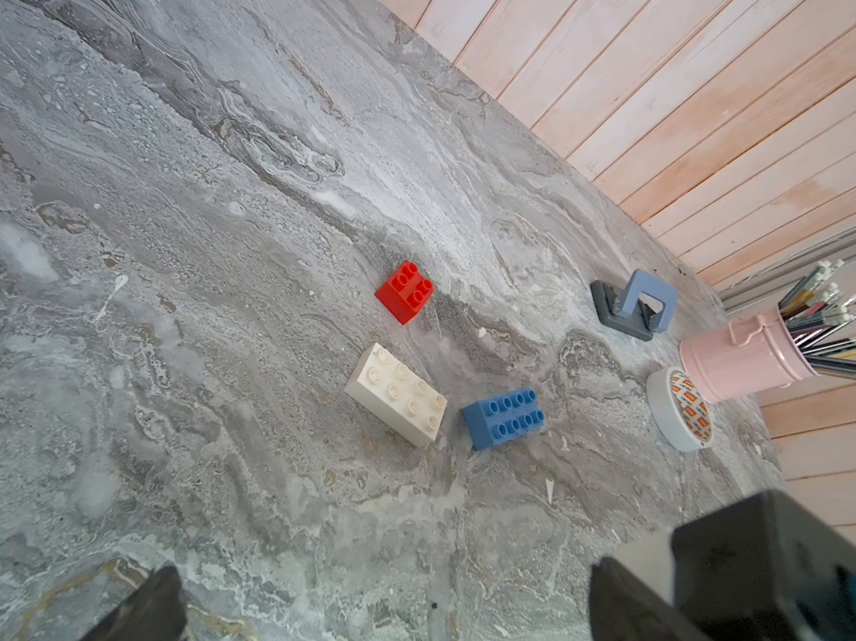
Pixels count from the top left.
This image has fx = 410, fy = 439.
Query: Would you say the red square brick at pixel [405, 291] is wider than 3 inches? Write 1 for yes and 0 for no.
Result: 0
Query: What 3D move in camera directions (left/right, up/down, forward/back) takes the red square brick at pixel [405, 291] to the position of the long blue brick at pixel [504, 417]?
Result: right 2.9 inches, down 3.4 inches, forward 0.2 inches
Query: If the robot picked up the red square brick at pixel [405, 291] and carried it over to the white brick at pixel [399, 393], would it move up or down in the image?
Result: down
